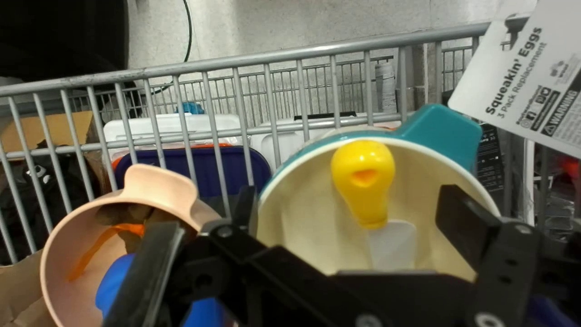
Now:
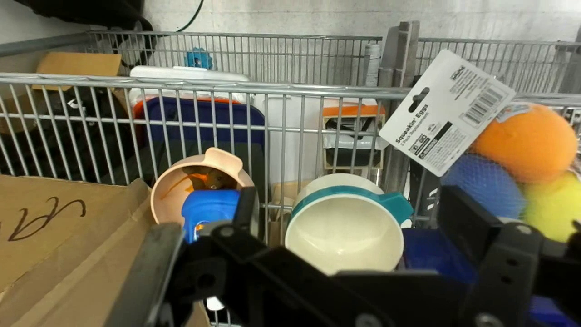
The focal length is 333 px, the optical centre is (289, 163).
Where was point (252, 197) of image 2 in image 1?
on the gripper
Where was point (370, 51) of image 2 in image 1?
[381, 71]
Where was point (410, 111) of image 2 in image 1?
[505, 48]
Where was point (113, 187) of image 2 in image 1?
[5, 267]
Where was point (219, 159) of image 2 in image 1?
[150, 185]
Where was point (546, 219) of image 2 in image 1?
out of view
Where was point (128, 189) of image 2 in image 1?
[16, 268]
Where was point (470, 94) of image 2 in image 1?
out of view
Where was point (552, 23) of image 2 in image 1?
out of view
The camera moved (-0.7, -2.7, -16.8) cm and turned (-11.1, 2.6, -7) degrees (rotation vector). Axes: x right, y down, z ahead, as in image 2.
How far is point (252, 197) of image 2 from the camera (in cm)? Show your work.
Same point in image 1: it moves with the camera, so can't triangulate
Estimated depth ≈ 14.2 cm
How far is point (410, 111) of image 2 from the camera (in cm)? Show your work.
Same point in image 1: (505, 48)
Lens distortion: small
With the camera's turn undone = (505, 48) rotated by (11.1, -2.6, 7) degrees = (518, 4)
Shift in x = 518 - 410 = 108 px
Pixels from centre = 518 - 289 = 229 px
Depth = (focal length × move right - pixels from centre × move ahead) / shift = (333 × (-0.7) - 229 × (-16.8)) / 108 = (-233.1 - (-3847.2)) / 108 = 3614.1 / 108 = 33.5 cm
